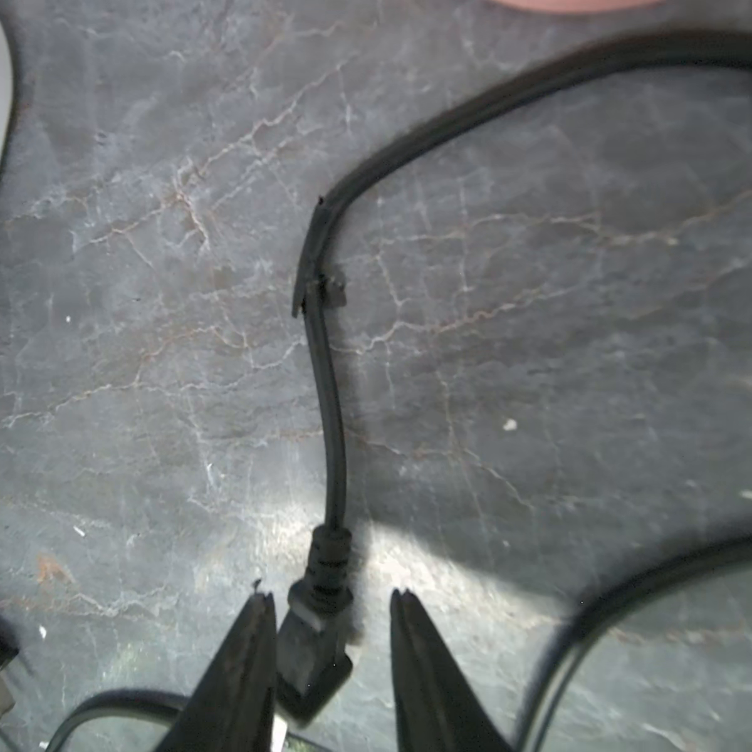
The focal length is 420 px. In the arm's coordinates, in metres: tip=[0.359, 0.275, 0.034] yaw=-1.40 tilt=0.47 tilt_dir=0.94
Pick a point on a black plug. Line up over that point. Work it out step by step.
Black plug: pixel (313, 638)
Where the gripper would land: (353, 578)
Offset right in the picture: about -0.007 m
Offset up in the picture: about -0.011 m
Picture right, in the arm's axes = (cos(yaw), sin(yaw)) = (cos(-1.40), sin(-1.40)) = (0.170, -0.985)
Picture up, in the arm's axes = (-sin(yaw), cos(yaw)) = (0.985, 0.170)
Move = offset right * picture right + offset up * picture up = -0.007 * (0.170, -0.985) + (-0.011) * (0.985, 0.170) = (-0.012, 0.005) m
Goal = tip + move = (0.359, 0.275) + (-0.012, 0.005) = (0.347, 0.280) m
Distance to move = sqrt((-0.012)^2 + 0.005^2) = 0.013 m
Lined up already (within 0.02 m)? 0.013 < 0.02, so yes
